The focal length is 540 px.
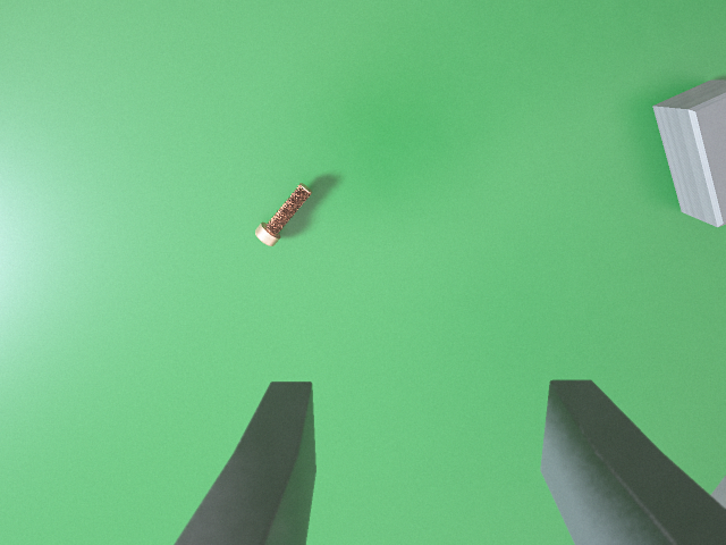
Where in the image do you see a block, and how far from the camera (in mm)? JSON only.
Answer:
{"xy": [697, 149], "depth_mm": 176}

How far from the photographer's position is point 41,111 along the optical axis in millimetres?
197

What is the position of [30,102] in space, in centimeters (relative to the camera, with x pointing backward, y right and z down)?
(-19.6, -12.1, -6.1)

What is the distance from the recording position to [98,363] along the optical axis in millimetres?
232

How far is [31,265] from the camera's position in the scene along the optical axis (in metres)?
0.217

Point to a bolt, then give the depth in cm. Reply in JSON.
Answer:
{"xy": [283, 216], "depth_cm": 20.2}

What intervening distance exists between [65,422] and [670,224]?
10.59 inches

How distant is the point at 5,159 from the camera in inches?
7.98

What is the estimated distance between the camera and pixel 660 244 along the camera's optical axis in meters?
0.212

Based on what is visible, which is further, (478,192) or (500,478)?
(500,478)

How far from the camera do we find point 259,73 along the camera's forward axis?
19.2 cm

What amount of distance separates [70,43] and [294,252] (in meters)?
0.107

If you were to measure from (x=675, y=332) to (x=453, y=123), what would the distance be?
0.128m

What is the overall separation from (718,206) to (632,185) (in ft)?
0.101

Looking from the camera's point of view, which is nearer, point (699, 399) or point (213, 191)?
point (213, 191)

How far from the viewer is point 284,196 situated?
0.678 feet

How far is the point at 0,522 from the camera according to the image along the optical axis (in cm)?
26.2

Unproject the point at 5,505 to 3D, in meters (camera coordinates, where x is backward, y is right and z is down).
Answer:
(-0.258, -0.171, 0.112)

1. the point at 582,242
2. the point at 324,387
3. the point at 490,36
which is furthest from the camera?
the point at 324,387
